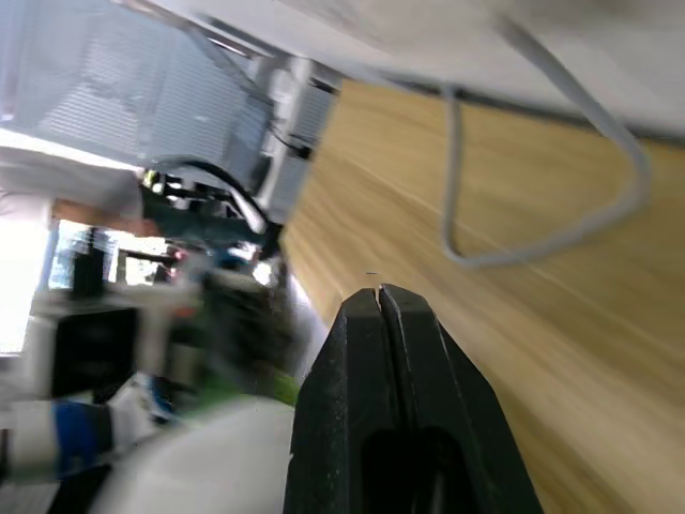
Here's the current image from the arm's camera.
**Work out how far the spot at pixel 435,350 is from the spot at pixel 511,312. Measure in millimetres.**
223

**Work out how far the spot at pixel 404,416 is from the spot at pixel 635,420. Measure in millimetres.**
199

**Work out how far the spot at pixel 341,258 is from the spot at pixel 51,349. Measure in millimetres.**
326

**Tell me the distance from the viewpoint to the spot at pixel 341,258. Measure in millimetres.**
482

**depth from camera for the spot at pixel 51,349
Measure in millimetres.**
185

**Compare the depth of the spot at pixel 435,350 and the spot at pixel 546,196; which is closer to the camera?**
spot at pixel 435,350

